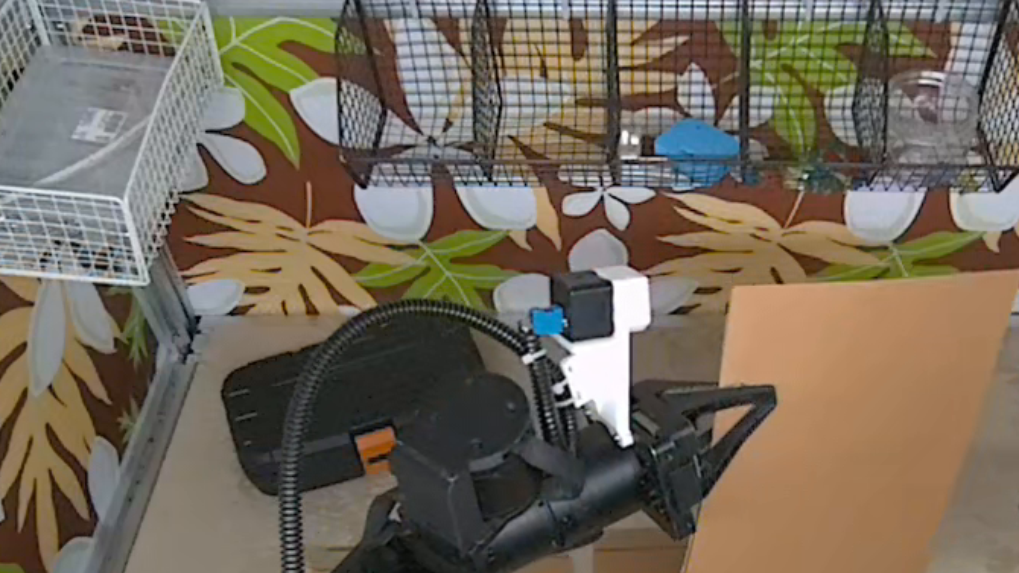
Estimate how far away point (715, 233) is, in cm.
118.5
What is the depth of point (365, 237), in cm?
118.7
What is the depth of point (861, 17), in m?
0.950
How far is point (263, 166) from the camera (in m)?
1.112
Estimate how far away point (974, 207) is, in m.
1.163
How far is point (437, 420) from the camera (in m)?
0.542
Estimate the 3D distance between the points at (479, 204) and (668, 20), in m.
0.302
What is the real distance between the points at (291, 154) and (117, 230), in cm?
33.6
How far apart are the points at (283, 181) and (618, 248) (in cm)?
34.8
